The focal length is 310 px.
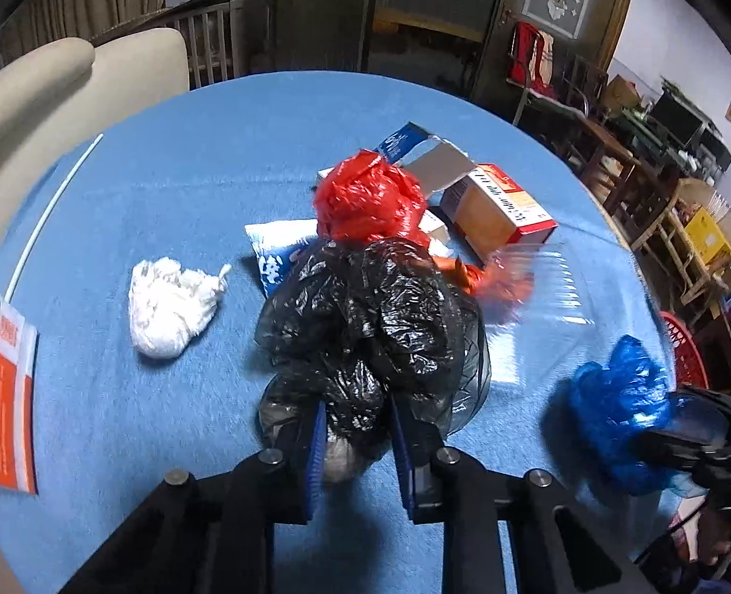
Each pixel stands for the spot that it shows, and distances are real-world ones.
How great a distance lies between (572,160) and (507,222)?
2.18 metres

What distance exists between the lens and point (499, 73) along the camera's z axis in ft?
5.63

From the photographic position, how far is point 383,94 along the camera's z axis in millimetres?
439

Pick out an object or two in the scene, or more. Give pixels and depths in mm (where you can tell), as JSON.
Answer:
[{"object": "clear plastic tray", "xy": [551, 286]}, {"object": "blue bag", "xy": [616, 417]}, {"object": "white paper wad", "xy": [172, 314], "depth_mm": 145}, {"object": "open blue carton", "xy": [423, 148]}, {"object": "blue tablecloth", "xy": [154, 186], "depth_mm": 248}, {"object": "black bag", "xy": [370, 326], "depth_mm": 115}]

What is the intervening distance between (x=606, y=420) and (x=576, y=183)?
39.1 cm

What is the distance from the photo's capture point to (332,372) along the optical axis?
11.7 cm

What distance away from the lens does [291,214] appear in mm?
235

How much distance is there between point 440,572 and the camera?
107mm

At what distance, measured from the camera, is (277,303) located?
0.14m

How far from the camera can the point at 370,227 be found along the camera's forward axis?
14.8 centimetres

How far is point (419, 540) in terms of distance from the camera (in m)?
0.12

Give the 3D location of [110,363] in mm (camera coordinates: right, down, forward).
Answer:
(-167, 41, 145)

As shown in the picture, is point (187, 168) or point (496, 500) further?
point (187, 168)

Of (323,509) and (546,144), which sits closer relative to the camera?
(323,509)

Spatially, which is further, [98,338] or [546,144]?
[546,144]

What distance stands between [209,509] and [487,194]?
240 mm

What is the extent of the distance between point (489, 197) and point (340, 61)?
208.8 centimetres

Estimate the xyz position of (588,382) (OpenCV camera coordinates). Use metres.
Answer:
(0.140, 0.050, 0.148)
